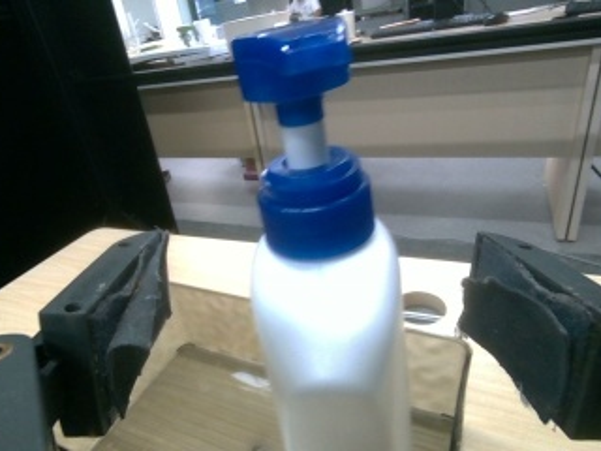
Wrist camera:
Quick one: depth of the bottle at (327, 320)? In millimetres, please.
110 mm
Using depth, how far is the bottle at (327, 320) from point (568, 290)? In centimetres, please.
5.6 cm
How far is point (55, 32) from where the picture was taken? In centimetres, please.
121.8 cm
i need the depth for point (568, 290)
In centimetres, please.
7.4 cm
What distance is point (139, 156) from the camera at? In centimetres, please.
137.5 cm
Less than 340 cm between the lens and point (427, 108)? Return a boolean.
True
